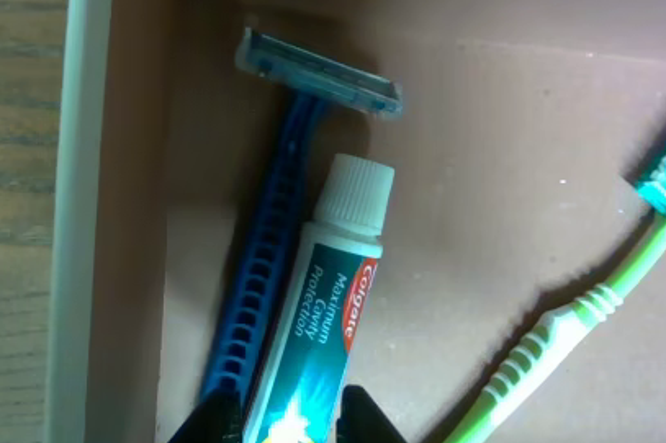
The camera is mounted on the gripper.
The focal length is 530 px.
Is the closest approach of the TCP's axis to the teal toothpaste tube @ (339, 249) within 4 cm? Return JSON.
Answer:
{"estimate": true}
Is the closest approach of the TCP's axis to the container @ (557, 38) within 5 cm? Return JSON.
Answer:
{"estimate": false}
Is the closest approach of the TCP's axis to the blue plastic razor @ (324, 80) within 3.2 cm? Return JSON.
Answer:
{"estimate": false}
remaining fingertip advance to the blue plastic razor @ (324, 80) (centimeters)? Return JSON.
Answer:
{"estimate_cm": 7.0}
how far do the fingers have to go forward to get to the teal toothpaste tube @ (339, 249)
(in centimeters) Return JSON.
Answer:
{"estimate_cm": 4.2}
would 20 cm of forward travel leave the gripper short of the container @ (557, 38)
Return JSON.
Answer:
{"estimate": false}
